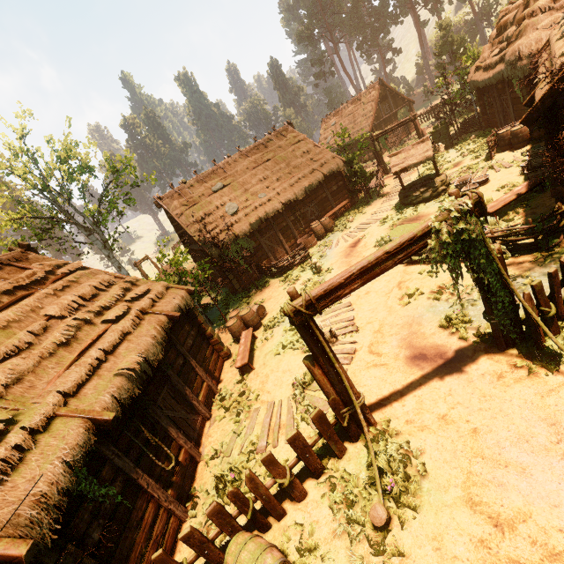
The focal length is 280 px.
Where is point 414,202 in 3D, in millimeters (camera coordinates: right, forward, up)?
(7220, 15352, 4342)

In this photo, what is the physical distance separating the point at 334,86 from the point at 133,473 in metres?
87.2

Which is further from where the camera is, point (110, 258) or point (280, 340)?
point (110, 258)

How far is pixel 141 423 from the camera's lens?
23.1 ft

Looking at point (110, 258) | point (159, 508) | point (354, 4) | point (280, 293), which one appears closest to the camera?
point (159, 508)

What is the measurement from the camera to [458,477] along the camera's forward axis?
4781mm

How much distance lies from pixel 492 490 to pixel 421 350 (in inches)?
131

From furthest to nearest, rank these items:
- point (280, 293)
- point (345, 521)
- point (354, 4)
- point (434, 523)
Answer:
1. point (354, 4)
2. point (280, 293)
3. point (345, 521)
4. point (434, 523)

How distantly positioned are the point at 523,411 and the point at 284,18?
104890 mm

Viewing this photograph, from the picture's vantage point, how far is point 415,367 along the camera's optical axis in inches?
279

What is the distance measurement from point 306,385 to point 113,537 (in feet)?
17.1

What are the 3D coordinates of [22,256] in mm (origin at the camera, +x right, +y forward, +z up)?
(-9203, 10000, 891)

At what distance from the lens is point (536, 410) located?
502cm

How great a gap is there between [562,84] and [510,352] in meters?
6.19

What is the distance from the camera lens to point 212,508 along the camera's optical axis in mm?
5012

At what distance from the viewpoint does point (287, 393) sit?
861 centimetres

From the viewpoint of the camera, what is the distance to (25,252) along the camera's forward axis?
1045 centimetres

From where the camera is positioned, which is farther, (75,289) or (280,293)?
(280,293)

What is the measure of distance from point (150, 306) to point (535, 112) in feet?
40.1

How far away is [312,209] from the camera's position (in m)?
21.1

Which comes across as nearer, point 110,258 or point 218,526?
point 218,526

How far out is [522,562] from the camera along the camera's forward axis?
12.1 feet

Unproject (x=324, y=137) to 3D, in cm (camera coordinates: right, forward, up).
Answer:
(672, 4434, 2280)
